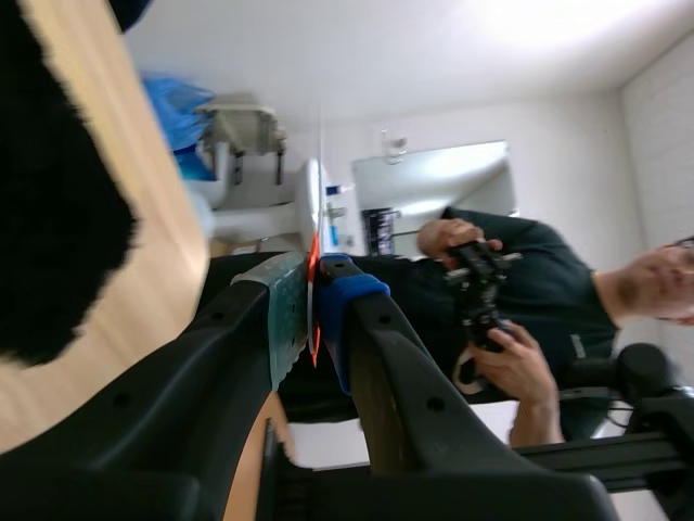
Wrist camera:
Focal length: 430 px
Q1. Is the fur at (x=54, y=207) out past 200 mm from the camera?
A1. no

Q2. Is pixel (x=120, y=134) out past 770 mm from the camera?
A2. no

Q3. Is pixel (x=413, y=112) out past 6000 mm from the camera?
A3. no

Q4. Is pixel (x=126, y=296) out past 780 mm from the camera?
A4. no

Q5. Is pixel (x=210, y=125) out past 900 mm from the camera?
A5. yes

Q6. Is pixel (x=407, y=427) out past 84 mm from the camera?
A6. no

